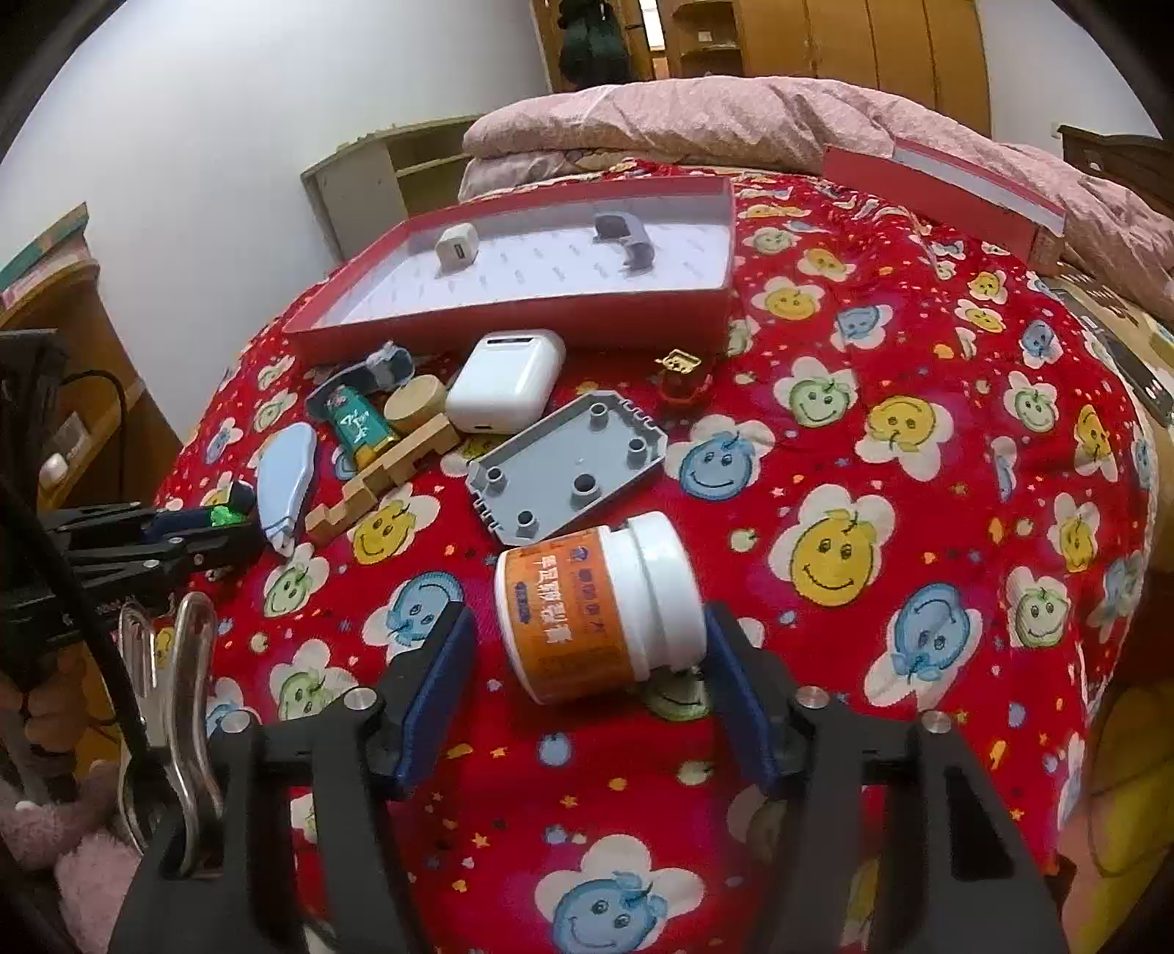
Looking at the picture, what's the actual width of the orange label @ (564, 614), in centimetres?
Just about 2.3 centimetres.
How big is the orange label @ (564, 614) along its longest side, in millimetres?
I'd put the orange label @ (564, 614) at 38 millimetres.
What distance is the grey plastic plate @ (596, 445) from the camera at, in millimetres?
It's about 164 millimetres away.
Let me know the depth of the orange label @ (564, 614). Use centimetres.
Depth: 9.5 centimetres.
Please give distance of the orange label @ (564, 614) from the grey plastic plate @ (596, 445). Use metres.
My estimate is 0.083 metres.
